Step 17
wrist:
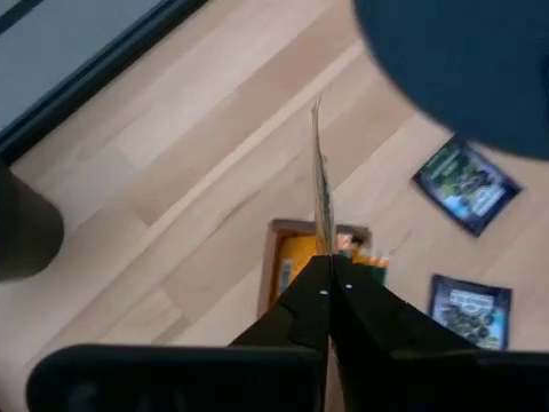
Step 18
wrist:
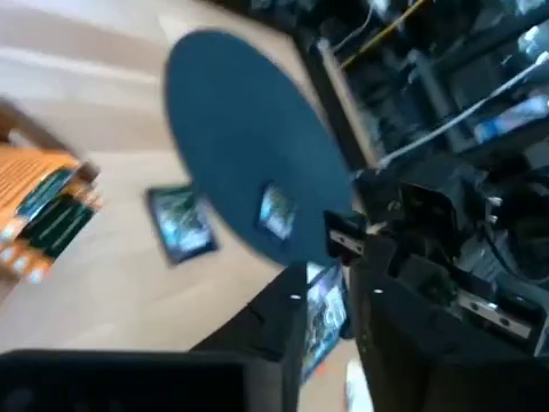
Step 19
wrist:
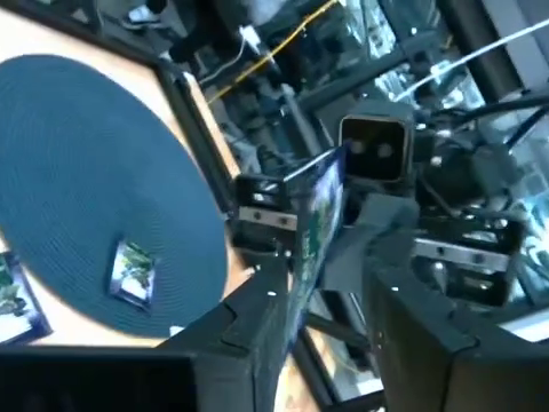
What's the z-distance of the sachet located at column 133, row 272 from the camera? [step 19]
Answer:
roughly 41.0 centimeters
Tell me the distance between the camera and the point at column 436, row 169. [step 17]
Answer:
roughly 32.9 centimeters
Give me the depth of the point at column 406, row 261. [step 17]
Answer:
roughly 31.5 centimeters
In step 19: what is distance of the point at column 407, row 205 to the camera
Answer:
roughly 20.9 centimeters
